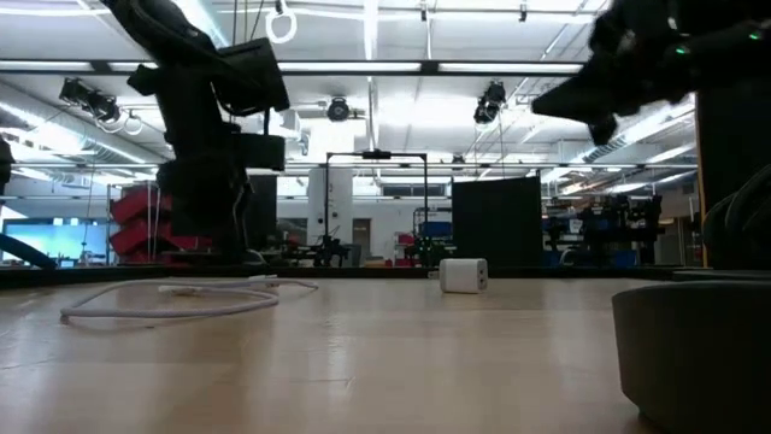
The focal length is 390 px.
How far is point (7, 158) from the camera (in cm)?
40.9
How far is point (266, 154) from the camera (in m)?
0.41
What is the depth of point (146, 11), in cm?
38.6
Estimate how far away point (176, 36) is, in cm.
38.7
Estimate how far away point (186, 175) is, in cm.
32.9
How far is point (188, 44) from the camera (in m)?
0.39
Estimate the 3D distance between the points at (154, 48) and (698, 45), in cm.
52.5
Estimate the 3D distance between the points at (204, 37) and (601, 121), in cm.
41.9
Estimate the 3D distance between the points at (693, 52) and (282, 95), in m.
0.41
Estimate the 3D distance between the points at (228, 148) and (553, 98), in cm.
34.0
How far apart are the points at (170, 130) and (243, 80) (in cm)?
8.9
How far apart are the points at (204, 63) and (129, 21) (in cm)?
7.3
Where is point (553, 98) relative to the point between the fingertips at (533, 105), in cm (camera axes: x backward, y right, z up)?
1.4, 1.6, 0.4
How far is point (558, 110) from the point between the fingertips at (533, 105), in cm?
2.6
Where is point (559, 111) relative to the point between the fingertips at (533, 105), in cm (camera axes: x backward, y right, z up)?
0.8, 2.5, -0.9
